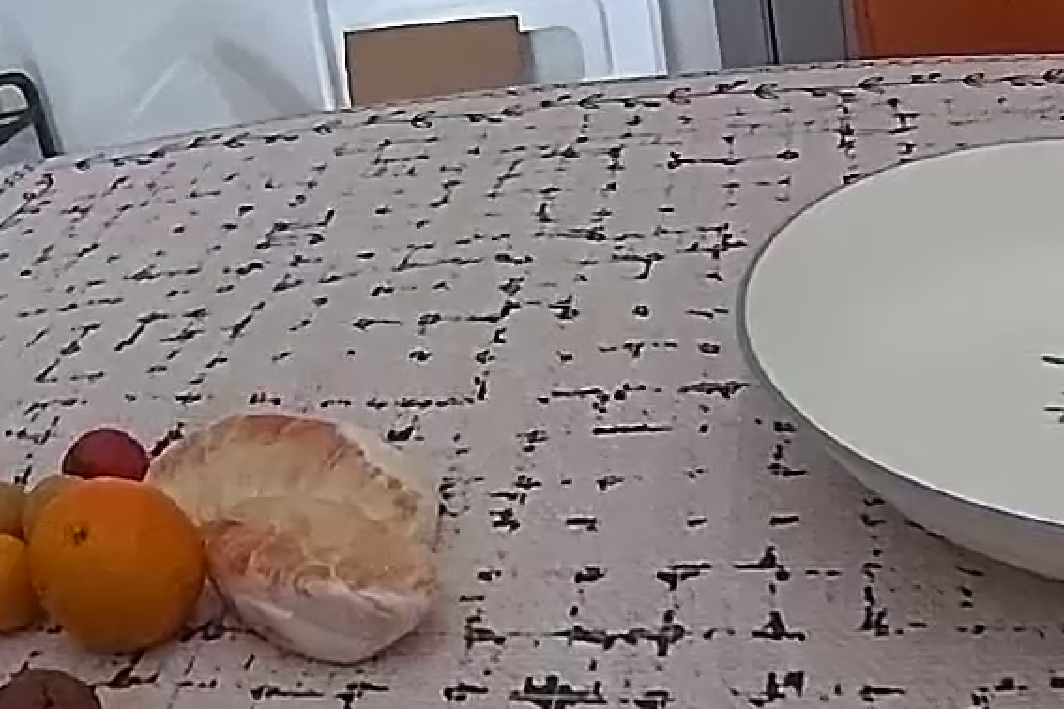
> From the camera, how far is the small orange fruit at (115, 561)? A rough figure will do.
32 cm
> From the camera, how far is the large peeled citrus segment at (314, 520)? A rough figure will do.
33 cm
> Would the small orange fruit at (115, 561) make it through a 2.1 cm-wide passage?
no
